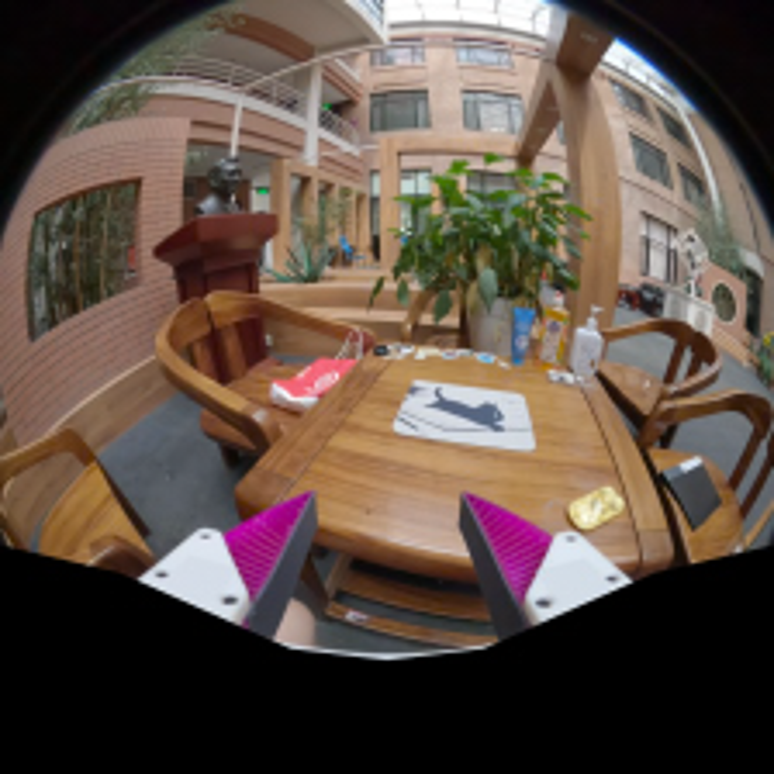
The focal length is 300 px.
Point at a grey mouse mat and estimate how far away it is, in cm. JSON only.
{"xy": [461, 423], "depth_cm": 54.9}
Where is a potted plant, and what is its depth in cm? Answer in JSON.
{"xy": [485, 243], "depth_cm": 106.2}
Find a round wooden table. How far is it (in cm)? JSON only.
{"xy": [399, 502], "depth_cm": 38.5}
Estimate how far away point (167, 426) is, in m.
1.438
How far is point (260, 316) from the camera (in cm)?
117.2
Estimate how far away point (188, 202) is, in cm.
364.6
